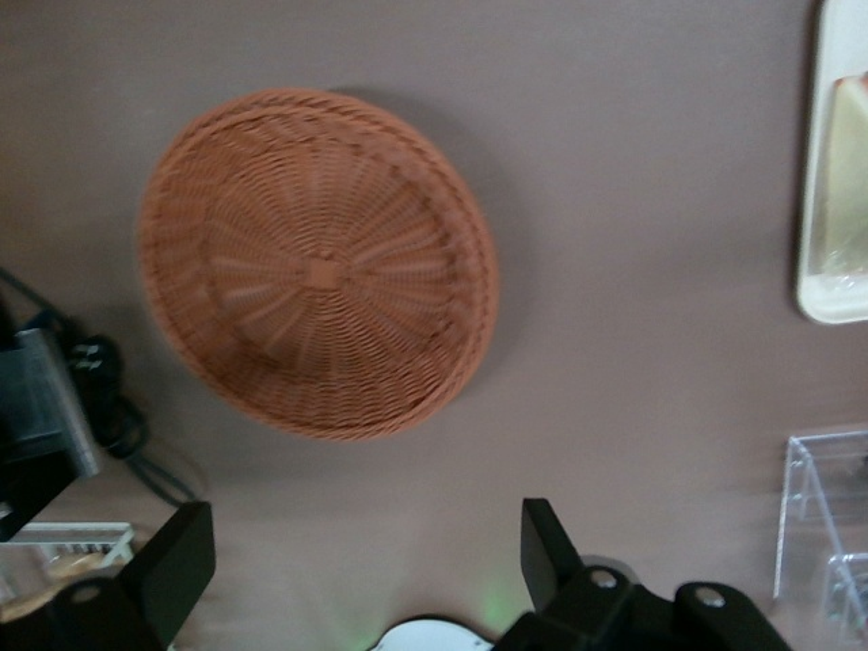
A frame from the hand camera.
the basket, width
I need it in cm. Around 28.7 centimetres, I'd say.
Depth estimate for the basket, please. I need it in cm. 44.5 centimetres, roughly.
